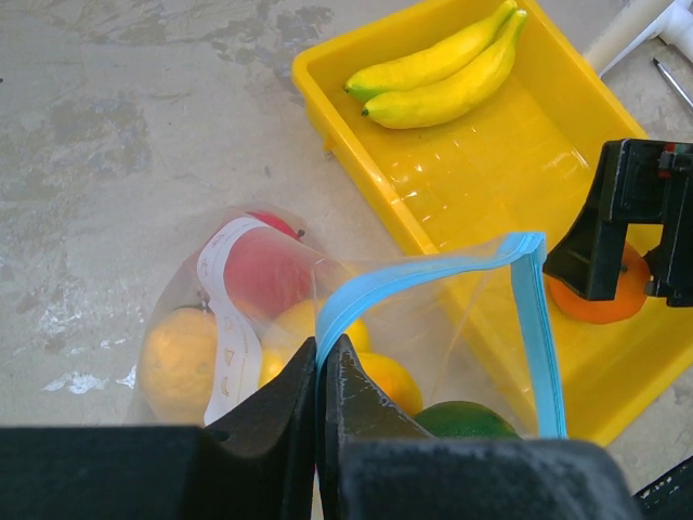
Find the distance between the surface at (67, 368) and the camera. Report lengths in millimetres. The z-distance from the camera to the surface at (67, 368) is 333 mm.
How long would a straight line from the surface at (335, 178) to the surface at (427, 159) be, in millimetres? The surface at (335, 178) and the surface at (427, 159) are 89 mm apart.
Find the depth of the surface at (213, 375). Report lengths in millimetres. The surface at (213, 375) appears at a camera distance of 271 mm.
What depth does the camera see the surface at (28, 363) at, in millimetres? The camera is separated from the surface at (28, 363) by 330 mm.
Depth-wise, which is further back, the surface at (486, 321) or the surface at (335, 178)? Between the surface at (335, 178) and the surface at (486, 321), the one that lies farther from the camera is the surface at (335, 178).
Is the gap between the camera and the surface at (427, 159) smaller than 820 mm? yes
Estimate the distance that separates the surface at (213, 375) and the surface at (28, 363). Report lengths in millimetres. The distance separating the surface at (213, 375) and the surface at (28, 363) is roughly 160 mm.
